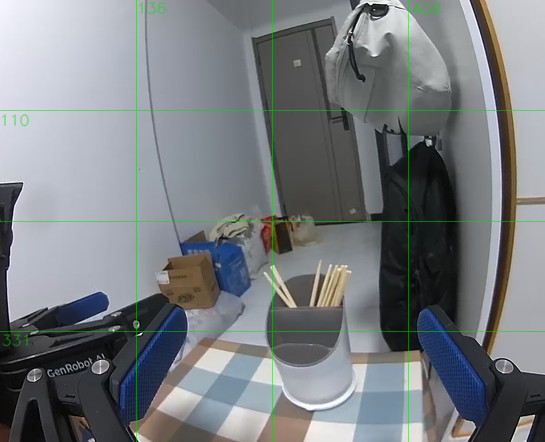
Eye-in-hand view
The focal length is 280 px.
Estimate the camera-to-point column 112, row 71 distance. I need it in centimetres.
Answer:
107.0
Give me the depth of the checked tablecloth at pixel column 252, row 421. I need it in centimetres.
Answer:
32.6
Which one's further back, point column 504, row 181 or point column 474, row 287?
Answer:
point column 474, row 287
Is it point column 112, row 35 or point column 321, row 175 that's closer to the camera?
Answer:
point column 112, row 35
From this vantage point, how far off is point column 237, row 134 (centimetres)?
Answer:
224.0
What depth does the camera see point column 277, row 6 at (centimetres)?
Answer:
218.6
